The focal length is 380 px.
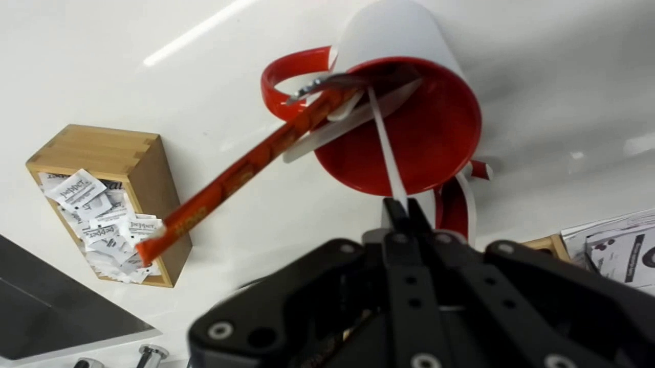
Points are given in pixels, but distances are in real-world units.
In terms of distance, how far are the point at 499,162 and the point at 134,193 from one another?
1.071ft

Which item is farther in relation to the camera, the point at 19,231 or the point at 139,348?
the point at 139,348

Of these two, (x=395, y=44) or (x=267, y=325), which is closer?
(x=267, y=325)

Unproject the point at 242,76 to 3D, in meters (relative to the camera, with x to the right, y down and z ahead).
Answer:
(-0.072, -0.089, 0.308)

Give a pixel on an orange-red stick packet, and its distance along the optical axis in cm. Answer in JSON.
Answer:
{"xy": [246, 171], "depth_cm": 14.8}

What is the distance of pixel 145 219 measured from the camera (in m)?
0.348

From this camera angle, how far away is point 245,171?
0.485 ft

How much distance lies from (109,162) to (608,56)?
1.310 feet

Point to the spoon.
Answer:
(386, 141)

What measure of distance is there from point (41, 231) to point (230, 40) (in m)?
0.400

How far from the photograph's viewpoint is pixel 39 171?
1.034 feet

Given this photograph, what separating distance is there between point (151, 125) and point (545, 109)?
343 millimetres

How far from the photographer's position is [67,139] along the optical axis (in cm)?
34.1

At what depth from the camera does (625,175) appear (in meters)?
0.338

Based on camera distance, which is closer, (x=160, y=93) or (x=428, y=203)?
(x=428, y=203)

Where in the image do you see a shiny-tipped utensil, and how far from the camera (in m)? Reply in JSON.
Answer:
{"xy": [328, 83], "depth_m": 0.168}

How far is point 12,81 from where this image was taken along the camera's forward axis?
1.096ft

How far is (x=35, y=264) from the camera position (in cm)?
60.7

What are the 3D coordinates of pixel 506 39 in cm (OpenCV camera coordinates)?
(12.5, -10.4, 26.7)

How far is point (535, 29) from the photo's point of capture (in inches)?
10.27
